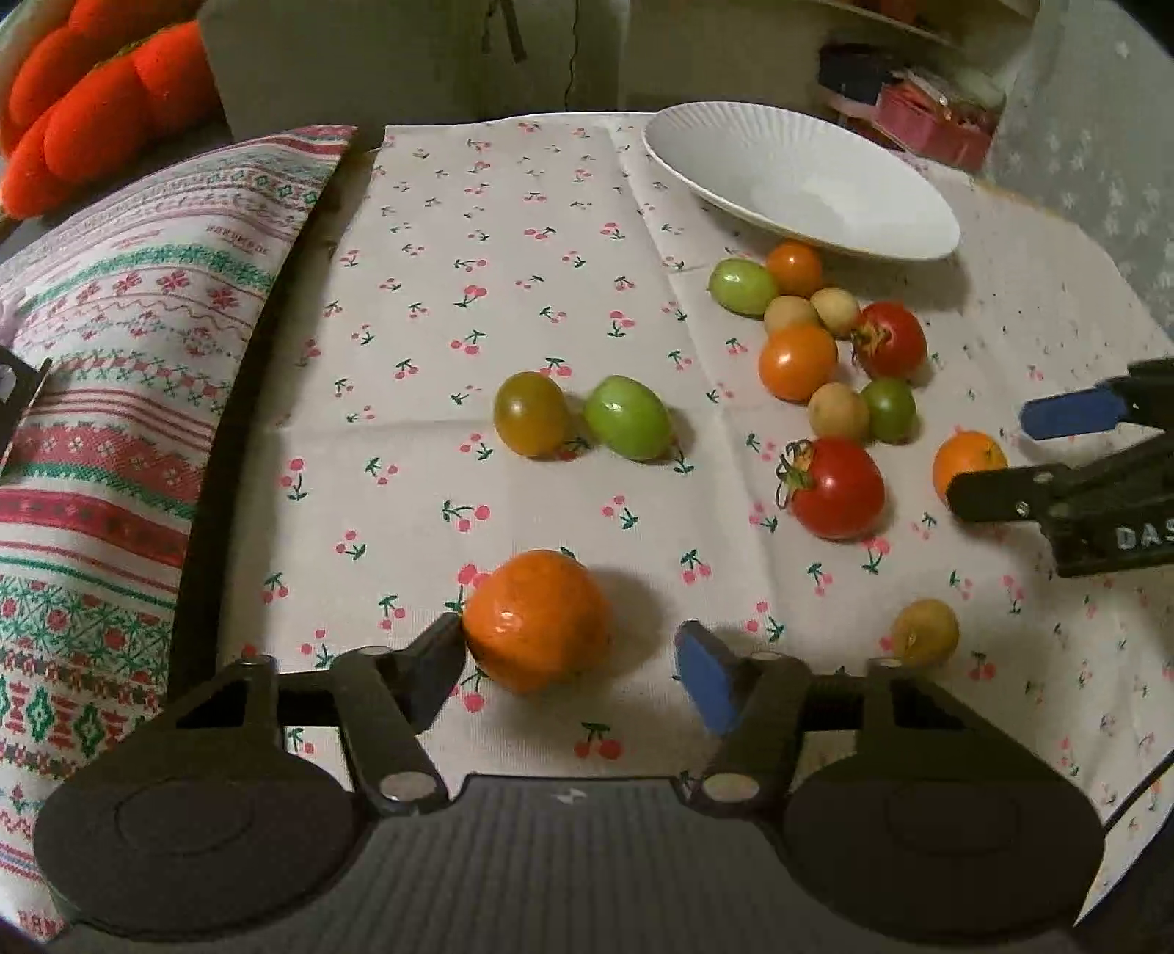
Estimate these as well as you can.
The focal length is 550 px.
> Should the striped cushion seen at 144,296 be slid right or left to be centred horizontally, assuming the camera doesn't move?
right
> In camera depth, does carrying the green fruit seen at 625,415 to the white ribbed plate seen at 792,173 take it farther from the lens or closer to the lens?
farther
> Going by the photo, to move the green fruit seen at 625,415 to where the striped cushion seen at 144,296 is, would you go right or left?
left
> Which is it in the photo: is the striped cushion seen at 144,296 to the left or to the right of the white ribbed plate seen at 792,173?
left
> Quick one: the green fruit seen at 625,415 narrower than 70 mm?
yes
